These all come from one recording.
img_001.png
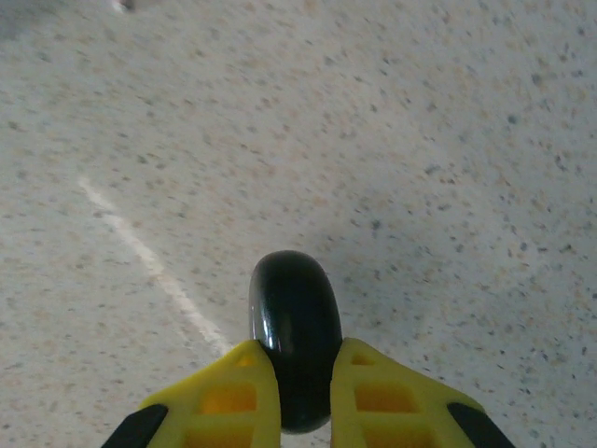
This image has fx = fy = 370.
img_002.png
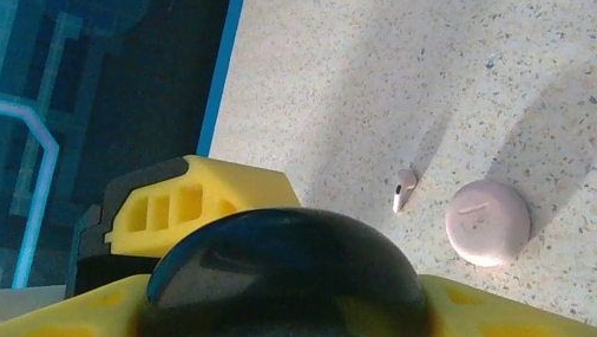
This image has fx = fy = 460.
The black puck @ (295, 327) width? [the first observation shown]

1.9 cm

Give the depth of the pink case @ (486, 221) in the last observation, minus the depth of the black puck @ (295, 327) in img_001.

17.5 cm

